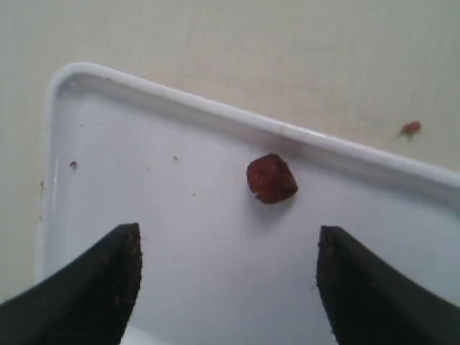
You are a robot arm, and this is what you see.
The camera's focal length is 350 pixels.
| jaw tips to the tray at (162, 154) forward along the tool axis | 9.9 centimetres |
| the tray horizontal side vs hand | left |
